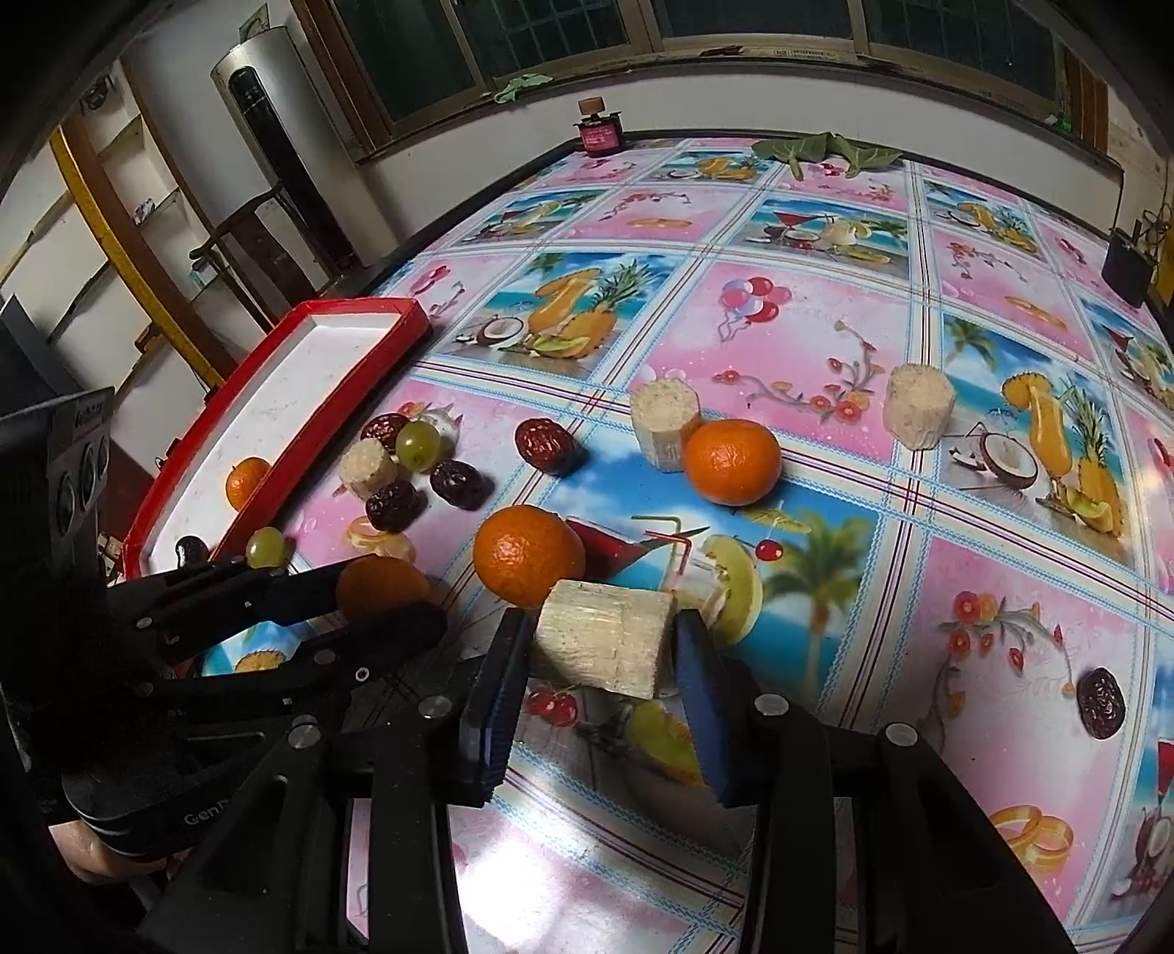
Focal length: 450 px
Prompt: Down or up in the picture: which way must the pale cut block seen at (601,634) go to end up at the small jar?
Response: up

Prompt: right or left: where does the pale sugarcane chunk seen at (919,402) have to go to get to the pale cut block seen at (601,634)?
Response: left

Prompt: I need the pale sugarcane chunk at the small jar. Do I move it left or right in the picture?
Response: left

